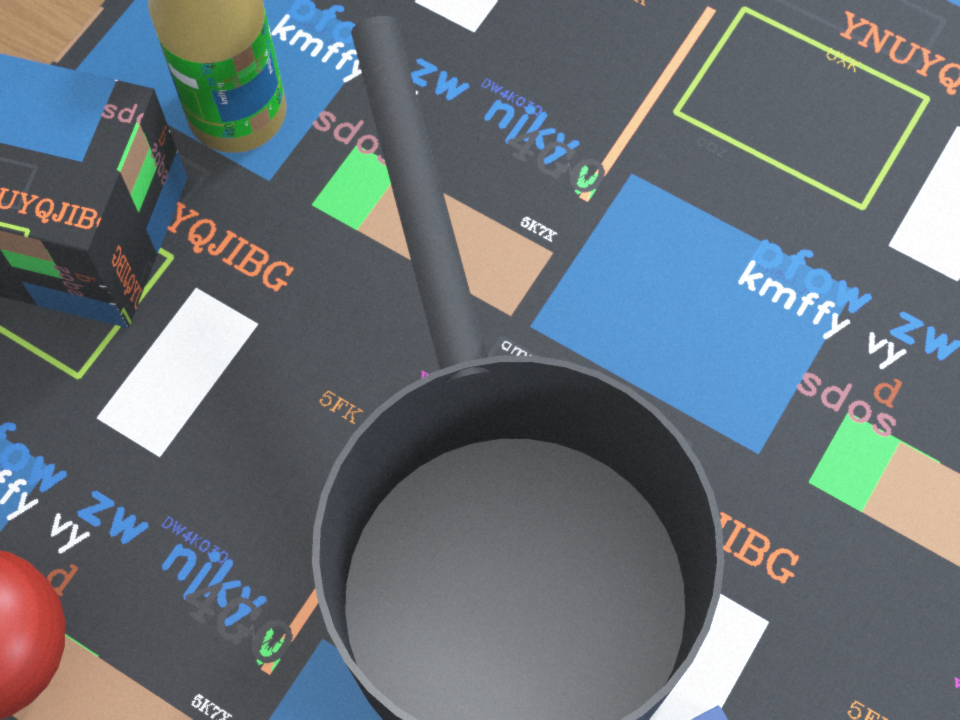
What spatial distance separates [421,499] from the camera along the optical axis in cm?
73.1

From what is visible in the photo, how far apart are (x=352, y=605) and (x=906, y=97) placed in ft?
1.319

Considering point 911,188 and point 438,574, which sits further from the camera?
point 911,188

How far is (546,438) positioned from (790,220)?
0.179m

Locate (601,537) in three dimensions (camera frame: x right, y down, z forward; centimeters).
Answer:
(5.8, 8.4, 72.3)

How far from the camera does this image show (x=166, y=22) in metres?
0.719

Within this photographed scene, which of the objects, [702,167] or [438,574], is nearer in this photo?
[438,574]

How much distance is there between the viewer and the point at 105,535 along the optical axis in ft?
2.394

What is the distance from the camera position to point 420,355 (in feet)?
2.509

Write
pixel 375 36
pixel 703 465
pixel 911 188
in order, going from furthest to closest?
pixel 911 188
pixel 703 465
pixel 375 36

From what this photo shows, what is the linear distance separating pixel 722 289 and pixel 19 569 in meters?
0.367

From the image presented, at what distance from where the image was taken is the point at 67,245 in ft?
2.274

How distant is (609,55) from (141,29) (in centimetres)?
25.9

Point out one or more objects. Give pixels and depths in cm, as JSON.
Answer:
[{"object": "pot", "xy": [505, 504], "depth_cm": 73.0}]

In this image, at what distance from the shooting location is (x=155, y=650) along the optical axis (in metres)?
0.708

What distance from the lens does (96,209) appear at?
2.296 ft

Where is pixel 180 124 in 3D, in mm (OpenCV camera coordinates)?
(-161, -127, 818)

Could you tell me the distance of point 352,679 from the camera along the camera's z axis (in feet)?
2.303
